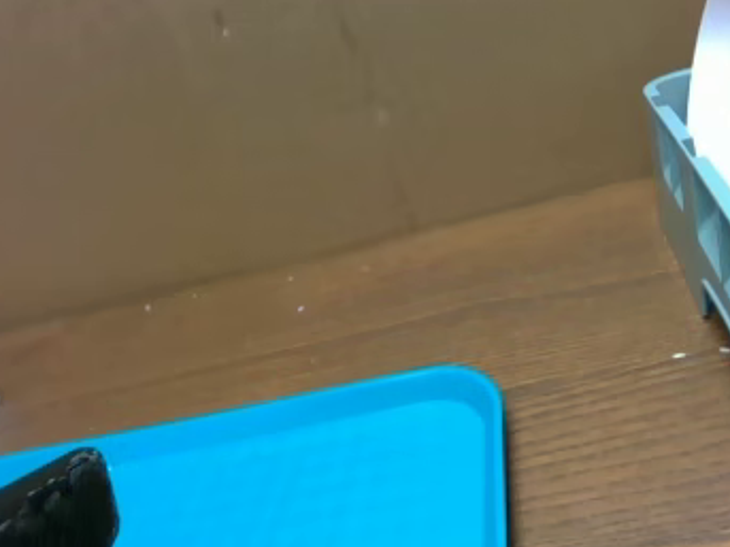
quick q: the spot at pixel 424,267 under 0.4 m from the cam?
No
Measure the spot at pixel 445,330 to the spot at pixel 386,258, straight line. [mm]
155 mm
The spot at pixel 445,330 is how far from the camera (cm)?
48.9 cm
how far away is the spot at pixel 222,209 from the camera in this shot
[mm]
681 mm
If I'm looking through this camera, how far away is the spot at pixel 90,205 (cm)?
70.8 cm
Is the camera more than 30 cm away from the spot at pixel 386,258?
Yes
